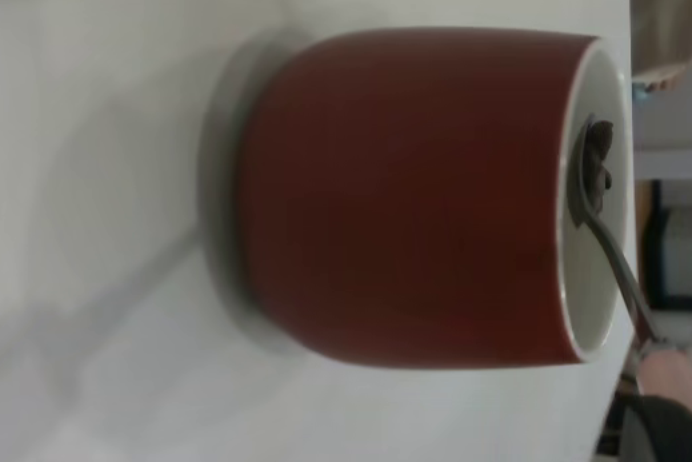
The estimated width of the red cup at <402, 196> is 11.4 cm.
